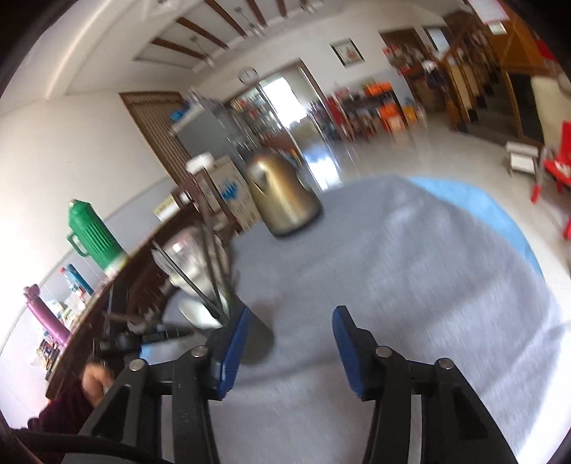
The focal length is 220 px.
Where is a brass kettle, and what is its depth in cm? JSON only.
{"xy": [286, 203], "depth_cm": 50.2}
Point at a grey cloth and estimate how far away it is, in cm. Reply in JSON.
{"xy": [421, 274], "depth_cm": 26.4}
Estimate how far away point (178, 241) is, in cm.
50.2
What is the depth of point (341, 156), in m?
3.257
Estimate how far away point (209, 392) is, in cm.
6.4
